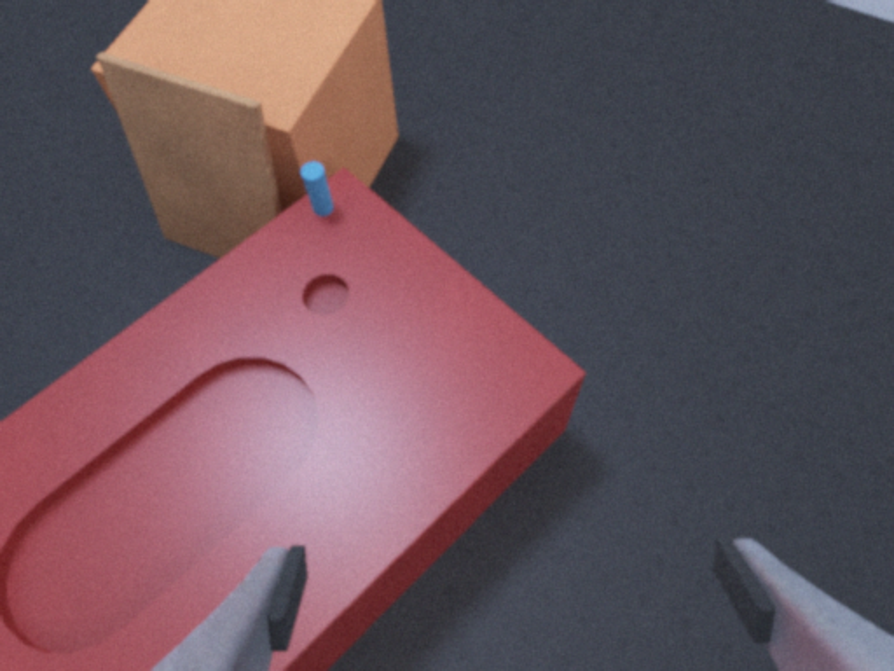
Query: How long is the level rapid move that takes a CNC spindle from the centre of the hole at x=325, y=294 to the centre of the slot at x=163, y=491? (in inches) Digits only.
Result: 3.5
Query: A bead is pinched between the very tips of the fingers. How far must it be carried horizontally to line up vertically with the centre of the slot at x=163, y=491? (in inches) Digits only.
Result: 4.5
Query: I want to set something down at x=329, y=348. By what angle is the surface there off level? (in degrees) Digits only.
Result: 0
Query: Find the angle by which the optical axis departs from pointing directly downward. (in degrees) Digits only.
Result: 27
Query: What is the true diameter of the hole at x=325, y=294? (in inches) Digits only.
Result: 0.7
